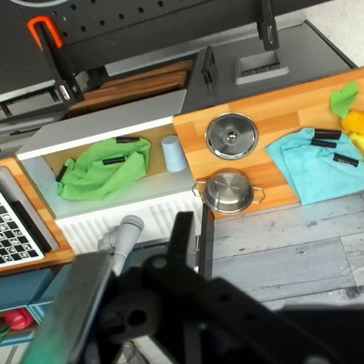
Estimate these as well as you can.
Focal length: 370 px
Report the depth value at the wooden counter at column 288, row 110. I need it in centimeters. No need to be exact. 65
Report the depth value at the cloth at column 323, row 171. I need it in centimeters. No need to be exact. 67
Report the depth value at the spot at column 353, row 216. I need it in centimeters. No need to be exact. 64
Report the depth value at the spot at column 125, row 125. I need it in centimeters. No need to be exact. 75
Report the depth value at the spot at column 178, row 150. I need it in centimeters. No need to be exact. 80
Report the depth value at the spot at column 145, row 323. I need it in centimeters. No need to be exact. 12
